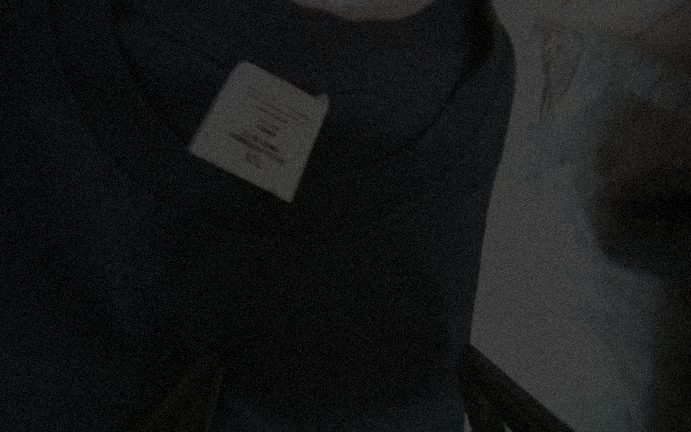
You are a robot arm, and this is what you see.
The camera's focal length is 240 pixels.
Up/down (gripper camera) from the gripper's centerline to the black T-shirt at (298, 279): Up.
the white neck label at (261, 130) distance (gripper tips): 8.5 centimetres.
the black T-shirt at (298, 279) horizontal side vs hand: Left.
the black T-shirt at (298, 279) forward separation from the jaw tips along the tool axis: 1.1 centimetres.
